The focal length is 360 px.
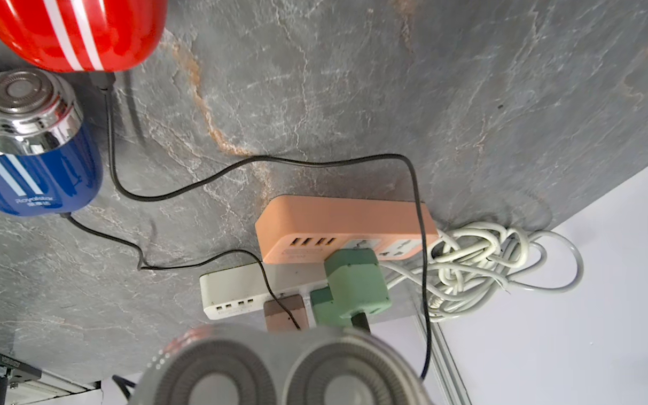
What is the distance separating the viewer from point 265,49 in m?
0.161

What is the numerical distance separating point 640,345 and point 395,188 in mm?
430

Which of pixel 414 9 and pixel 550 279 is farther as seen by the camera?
pixel 550 279

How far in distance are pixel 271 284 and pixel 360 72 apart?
0.223 m

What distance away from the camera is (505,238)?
47.3cm

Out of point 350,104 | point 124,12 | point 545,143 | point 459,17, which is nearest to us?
point 124,12

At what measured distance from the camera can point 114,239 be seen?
248 millimetres

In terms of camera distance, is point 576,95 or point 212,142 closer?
point 212,142

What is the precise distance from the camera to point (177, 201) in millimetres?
235

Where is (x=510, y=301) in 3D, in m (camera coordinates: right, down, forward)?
(0.314, 0.159, 0.691)

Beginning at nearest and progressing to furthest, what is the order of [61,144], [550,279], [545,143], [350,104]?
[61,144] → [350,104] → [545,143] → [550,279]

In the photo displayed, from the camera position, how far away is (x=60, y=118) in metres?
0.125

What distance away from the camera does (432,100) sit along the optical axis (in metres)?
0.231

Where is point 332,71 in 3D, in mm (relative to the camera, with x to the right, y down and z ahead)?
(3, -63, 185)

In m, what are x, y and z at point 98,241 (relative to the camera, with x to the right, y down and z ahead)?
(-0.170, 0.028, 0.247)

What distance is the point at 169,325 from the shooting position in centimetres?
45.7

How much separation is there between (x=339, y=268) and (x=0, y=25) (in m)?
0.253

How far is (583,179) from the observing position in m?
0.420

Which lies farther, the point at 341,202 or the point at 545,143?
the point at 545,143

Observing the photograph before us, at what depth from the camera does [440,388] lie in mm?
844

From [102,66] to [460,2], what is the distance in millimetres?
158

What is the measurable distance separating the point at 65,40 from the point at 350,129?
0.530 ft

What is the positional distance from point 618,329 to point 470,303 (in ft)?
0.609
